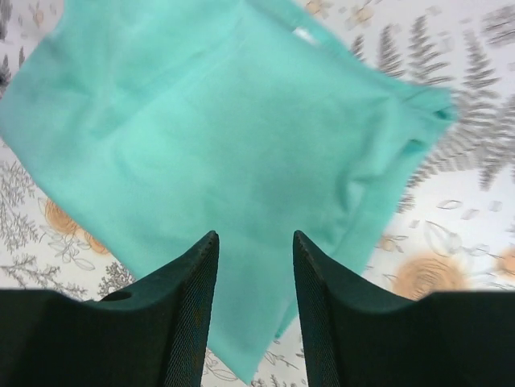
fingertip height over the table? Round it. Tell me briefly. The fingertips are 3in off the table.
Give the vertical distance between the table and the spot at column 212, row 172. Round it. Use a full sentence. Measured up from the table, the spot at column 212, row 172 is at 1in.
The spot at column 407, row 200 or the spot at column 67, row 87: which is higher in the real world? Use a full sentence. The one that's higher is the spot at column 67, row 87.
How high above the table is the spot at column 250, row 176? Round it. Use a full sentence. Measured up from the table, the spot at column 250, row 176 is at 1in.
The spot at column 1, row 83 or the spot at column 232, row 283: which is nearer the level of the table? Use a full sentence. Of the spot at column 1, row 83 and the spot at column 232, row 283, the spot at column 1, row 83 is lower.
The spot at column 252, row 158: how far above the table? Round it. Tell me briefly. The spot at column 252, row 158 is 1in above the table.
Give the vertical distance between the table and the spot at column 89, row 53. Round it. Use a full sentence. Measured up from the table, the spot at column 89, row 53 is at 1in.
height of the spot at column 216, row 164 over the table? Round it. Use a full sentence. Measured up from the table, the spot at column 216, row 164 is at 1in.
